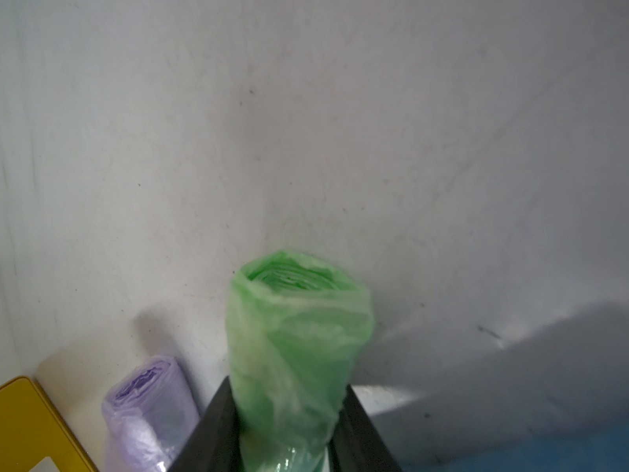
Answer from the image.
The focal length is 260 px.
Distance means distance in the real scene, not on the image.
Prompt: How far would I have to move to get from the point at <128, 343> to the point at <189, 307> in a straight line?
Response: The distance is about 6.4 centimeters.

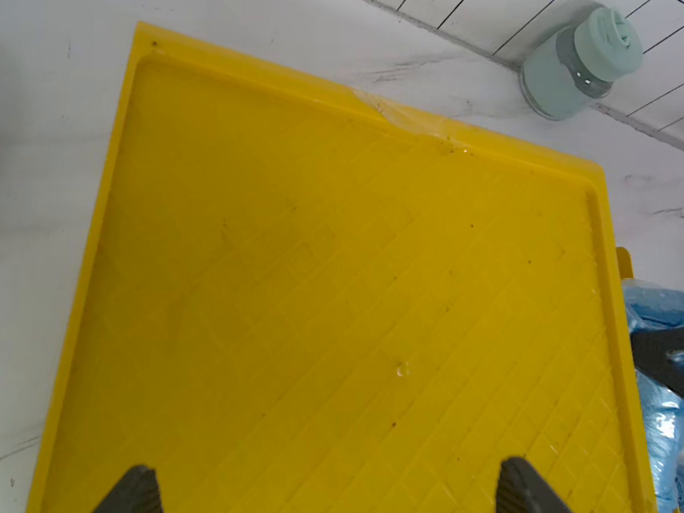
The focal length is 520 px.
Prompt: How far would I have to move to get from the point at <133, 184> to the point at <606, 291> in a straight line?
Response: The distance is about 18.3 centimeters.

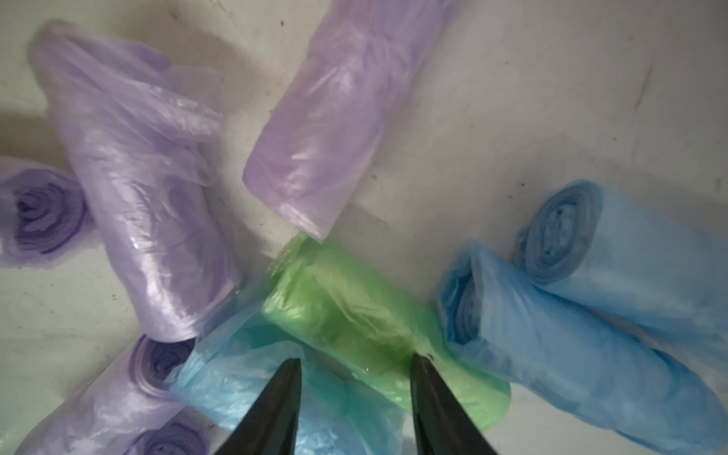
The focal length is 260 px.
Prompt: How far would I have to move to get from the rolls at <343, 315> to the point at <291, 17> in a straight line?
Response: The distance is about 10.7 centimeters.

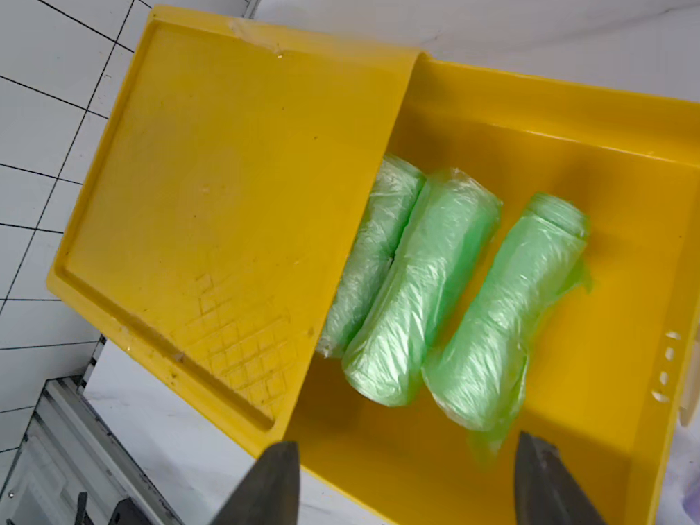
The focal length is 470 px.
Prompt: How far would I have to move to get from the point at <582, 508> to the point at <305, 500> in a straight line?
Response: The distance is about 42.8 centimeters.

